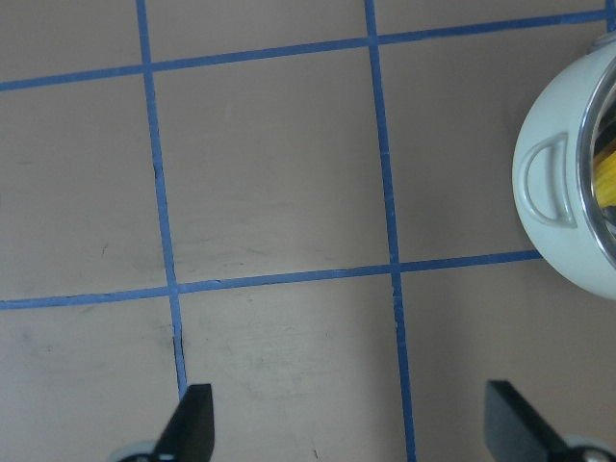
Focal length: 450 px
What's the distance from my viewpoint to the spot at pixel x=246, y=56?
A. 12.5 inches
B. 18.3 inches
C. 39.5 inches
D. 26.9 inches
B

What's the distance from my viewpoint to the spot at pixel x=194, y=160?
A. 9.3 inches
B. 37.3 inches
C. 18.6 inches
C

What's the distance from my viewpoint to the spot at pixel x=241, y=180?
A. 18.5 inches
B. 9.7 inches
A

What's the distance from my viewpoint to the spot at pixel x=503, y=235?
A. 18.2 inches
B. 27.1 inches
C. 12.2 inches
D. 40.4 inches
A

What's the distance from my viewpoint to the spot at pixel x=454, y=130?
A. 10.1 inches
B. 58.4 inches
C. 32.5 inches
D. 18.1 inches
D

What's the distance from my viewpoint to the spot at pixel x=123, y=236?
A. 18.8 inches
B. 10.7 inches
A

